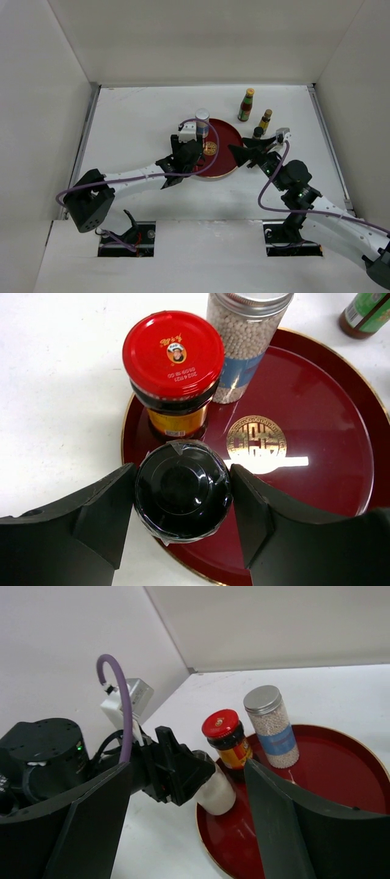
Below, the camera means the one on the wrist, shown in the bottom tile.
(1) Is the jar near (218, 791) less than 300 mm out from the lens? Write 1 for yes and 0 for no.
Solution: 0
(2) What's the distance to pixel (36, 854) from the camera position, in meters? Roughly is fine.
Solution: Roughly 0.06 m
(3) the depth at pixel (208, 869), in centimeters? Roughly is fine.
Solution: Roughly 38 cm
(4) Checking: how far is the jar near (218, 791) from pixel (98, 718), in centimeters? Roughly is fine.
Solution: Roughly 57 cm
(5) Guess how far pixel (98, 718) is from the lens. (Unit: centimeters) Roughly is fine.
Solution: Roughly 80 cm
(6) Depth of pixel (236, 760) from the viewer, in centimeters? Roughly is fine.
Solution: Roughly 42 cm
